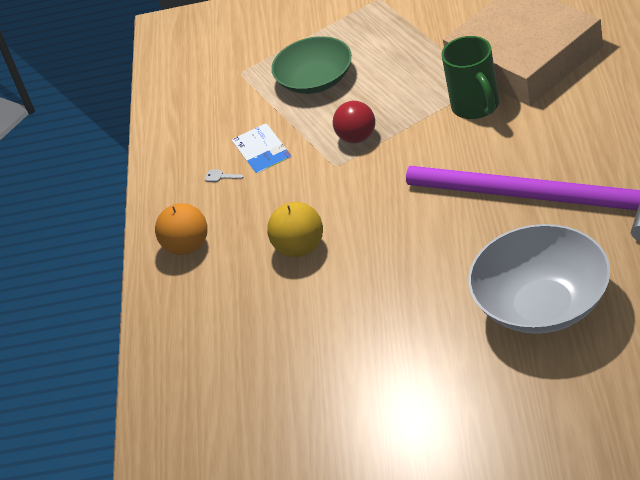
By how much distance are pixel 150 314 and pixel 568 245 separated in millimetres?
517

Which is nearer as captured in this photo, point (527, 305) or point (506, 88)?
point (527, 305)

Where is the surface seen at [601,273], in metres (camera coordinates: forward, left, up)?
(1.755, -0.321, -0.038)

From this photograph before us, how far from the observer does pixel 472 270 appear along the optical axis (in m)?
1.78

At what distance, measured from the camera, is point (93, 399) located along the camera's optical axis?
9.518ft

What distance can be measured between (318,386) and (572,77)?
23.30 inches

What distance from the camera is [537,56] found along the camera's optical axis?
6.653 ft

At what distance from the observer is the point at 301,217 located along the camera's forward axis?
6.171 ft

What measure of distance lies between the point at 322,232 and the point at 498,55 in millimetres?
361

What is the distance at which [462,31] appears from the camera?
6.881 feet

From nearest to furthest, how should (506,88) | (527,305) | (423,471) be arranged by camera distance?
1. (423,471)
2. (527,305)
3. (506,88)

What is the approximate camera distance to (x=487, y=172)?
1.96 metres

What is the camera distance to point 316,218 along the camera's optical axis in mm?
1893

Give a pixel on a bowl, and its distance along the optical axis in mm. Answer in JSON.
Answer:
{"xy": [539, 278], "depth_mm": 1808}

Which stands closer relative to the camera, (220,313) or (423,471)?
(423,471)

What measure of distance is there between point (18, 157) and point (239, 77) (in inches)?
54.54

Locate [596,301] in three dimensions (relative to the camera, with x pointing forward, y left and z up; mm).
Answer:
(1706, -306, -68)

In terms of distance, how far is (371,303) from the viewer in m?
1.84
